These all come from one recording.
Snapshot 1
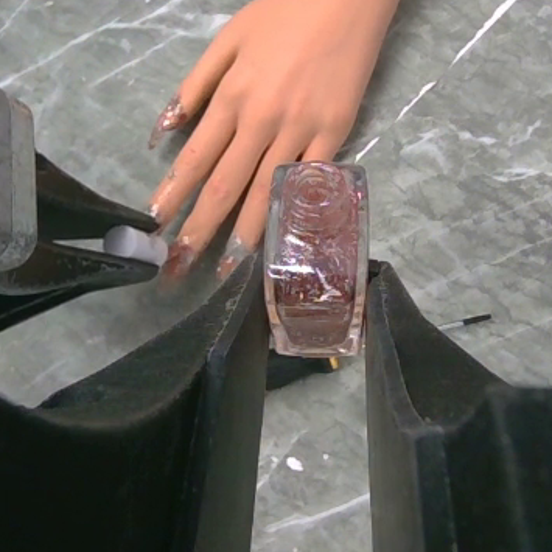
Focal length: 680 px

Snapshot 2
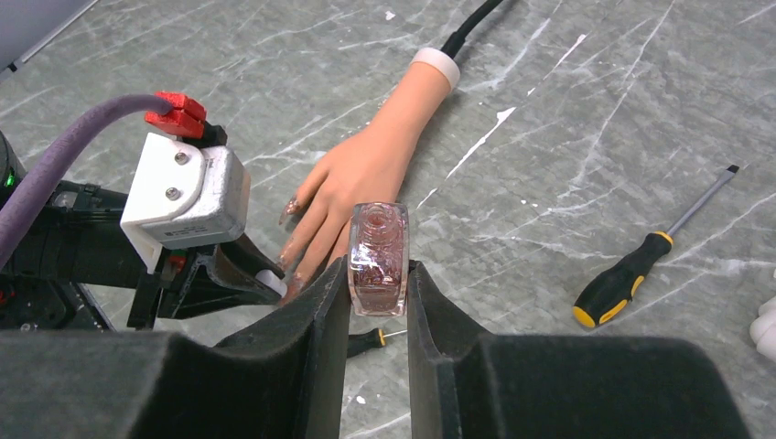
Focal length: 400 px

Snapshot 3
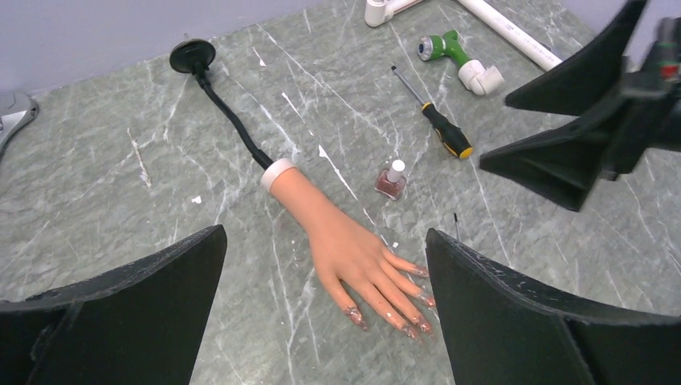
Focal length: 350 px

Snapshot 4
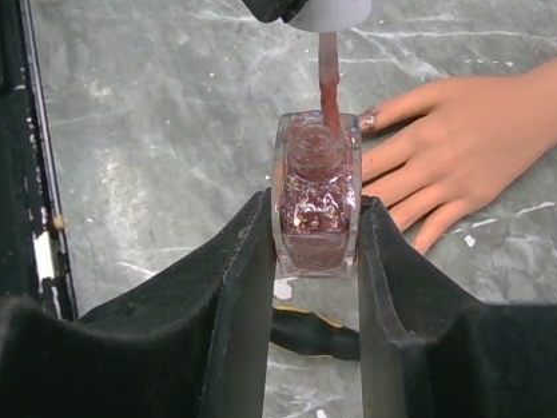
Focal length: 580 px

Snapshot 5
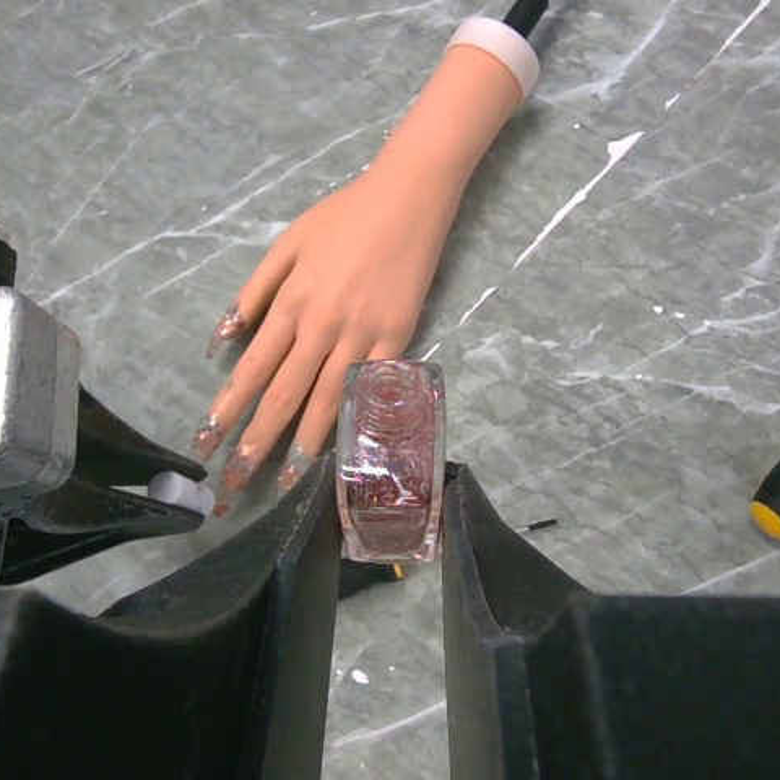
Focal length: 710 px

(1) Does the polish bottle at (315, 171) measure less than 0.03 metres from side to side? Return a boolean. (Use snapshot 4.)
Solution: True
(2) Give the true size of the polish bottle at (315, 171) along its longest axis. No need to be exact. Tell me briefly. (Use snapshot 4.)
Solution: close to 0.04 metres
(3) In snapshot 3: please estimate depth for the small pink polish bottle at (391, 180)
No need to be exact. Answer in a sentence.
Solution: It's roughly 0.43 metres from the lens.
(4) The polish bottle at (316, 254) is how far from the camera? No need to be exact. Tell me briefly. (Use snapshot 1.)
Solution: Roughly 0.13 metres.
